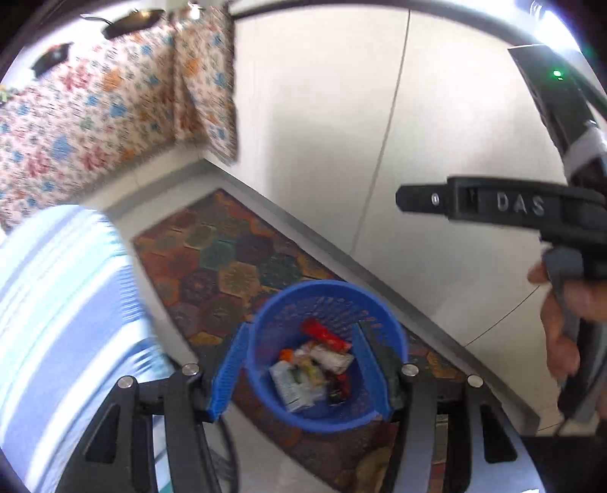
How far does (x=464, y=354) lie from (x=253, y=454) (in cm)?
61.5

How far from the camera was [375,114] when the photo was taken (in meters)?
0.366

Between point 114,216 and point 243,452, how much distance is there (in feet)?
3.424

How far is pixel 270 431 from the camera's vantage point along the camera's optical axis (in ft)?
1.422

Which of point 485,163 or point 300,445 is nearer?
point 485,163

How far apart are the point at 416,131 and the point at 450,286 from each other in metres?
0.341

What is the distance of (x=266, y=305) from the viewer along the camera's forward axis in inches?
13.83

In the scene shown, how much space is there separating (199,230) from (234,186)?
305 mm

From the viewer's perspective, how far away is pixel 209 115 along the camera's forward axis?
66.5 cm

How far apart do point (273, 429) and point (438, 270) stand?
0.526 meters

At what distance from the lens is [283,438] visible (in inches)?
16.63

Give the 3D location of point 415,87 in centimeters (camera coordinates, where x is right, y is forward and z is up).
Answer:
(19.8, 27.8, 29.6)

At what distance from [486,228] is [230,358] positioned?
45.4 centimetres

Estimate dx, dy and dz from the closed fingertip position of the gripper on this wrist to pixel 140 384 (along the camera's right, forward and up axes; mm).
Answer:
(-59, -68, -11)

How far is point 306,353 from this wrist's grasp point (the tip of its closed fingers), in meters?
0.414

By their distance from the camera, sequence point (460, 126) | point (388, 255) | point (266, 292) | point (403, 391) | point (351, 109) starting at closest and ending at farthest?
point (403, 391) → point (460, 126) → point (351, 109) → point (388, 255) → point (266, 292)

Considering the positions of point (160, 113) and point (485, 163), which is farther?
point (160, 113)

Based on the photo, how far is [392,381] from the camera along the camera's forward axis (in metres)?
0.066

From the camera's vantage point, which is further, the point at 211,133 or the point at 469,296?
the point at 211,133

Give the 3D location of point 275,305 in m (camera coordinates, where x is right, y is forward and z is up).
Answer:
(-0.038, 0.368, -0.072)

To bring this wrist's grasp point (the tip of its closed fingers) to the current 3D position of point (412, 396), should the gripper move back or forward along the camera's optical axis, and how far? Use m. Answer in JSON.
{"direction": "back", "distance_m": 0.075}

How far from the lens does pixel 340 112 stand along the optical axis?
16.34 inches

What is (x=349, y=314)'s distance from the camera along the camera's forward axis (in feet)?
1.494

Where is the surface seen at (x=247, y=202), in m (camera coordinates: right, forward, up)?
(-0.218, 0.937, 0.245)

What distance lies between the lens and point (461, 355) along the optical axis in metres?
0.515

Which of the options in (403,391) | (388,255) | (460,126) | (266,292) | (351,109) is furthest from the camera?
(266,292)

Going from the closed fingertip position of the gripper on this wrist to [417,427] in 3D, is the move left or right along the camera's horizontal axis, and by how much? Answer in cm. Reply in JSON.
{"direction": "right", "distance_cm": 3.2}
